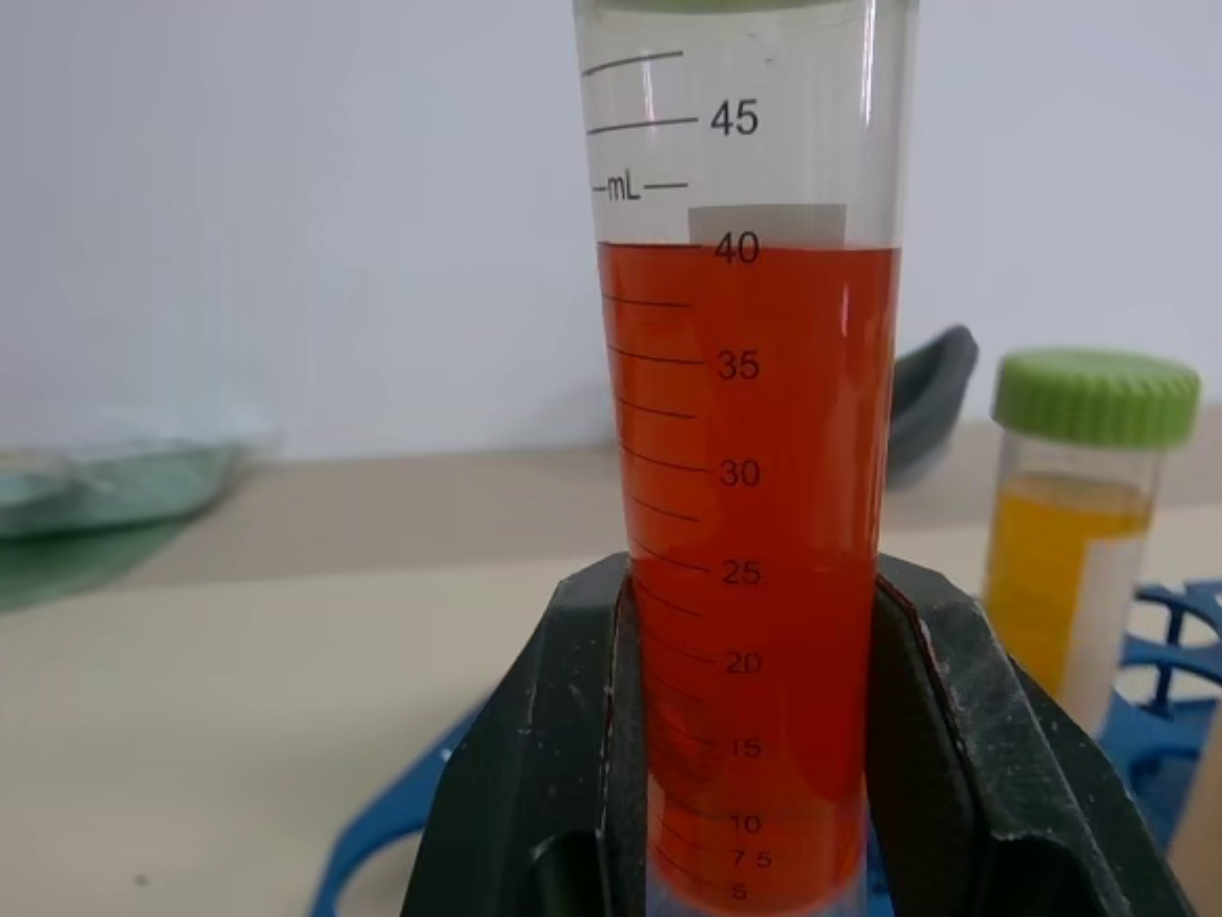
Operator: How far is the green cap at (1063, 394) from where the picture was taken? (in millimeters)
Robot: 146 millimeters.
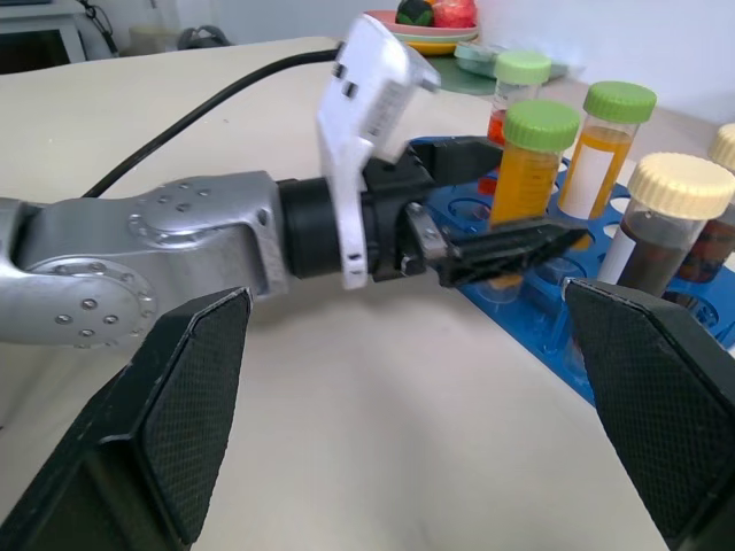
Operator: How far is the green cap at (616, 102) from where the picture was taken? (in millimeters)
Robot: 239 millimeters.
